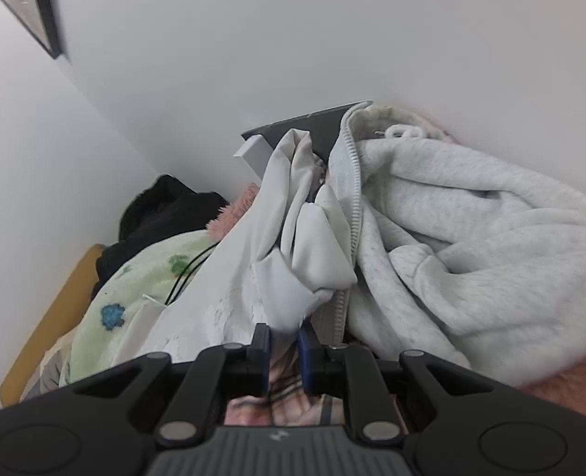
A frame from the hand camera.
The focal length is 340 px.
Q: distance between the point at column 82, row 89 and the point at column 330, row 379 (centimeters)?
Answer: About 128.8 cm.
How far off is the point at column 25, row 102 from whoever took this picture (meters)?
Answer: About 0.955 m.
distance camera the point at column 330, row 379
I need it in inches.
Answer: About 3.6 in.
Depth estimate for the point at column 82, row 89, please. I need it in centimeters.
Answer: About 97.1 cm.
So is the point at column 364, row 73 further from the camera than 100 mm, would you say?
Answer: Yes.
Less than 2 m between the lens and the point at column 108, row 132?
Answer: Yes.
